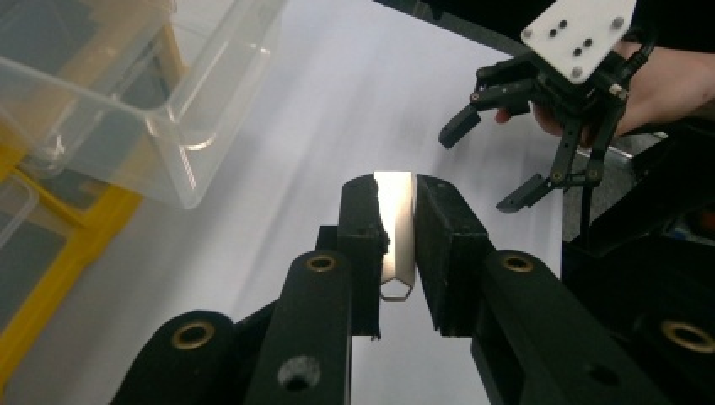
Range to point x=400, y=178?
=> 0.107 metres
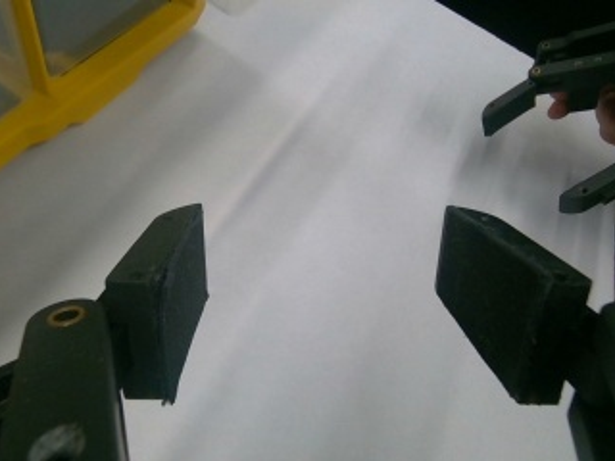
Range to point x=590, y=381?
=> 0.072 metres
